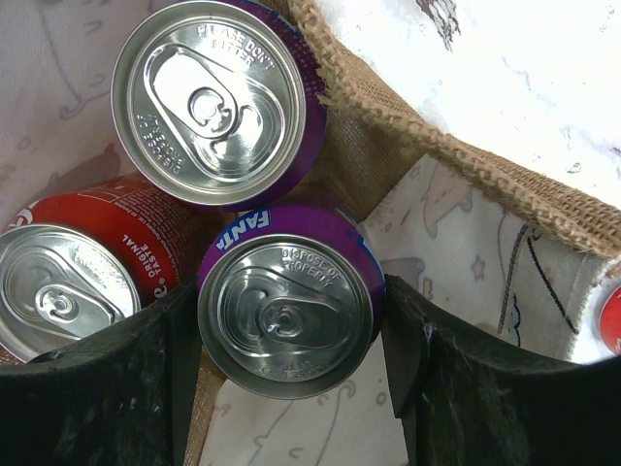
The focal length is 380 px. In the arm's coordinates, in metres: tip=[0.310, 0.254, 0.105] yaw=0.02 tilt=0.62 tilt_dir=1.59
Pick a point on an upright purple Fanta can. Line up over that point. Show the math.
Upright purple Fanta can: at (286, 311)
Where the gripper would land: (294, 281)
Gap right in the image ≈ -0.002 m
Gap up in the image ≈ 0.007 m (as if seen from straight overhead; perspective puts the point's pixel below the landing spot)
Image right, in the arm's axes = (cos(yaw), sin(yaw)) = (cos(0.02), sin(0.02)) = (1.000, 0.020)
Image up, in the arm's axes = (-sin(yaw), cos(yaw)) = (-0.020, 1.000)
Move = gap right * image right + gap up * image up = -0.002 * (1.000, 0.020) + 0.007 * (-0.020, 1.000) = (-0.002, 0.007) m
Target = tip + move = (0.310, 0.254) + (-0.002, 0.007) = (0.308, 0.261) m
Distance to move = sqrt((-0.002)^2 + 0.007^2) = 0.007 m
Lined up before moving (within 0.02 m)? 0.007 < 0.02, so yes
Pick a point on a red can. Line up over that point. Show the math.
Red can: at (68, 282)
Where the gripper would land: (294, 281)
Gap right in the image ≈ -0.070 m
Gap up in the image ≈ 0.012 m
Image right, in the arm's axes = (cos(yaw), sin(yaw)) = (cos(0.02), sin(0.02)) = (1.000, 0.020)
Image up, in the arm's axes = (-sin(yaw), cos(yaw)) = (-0.020, 1.000)
Move = gap right * image right + gap up * image up = -0.070 * (1.000, 0.020) + 0.012 * (-0.020, 1.000) = (-0.070, 0.011) m
Target = tip + move = (0.310, 0.254) + (-0.070, 0.011) = (0.240, 0.265) m
Distance to move = sqrt((-0.070)^2 + 0.011^2) = 0.071 m
Lined up before moving (within 0.02 m)? 0.071 >= 0.02, so no
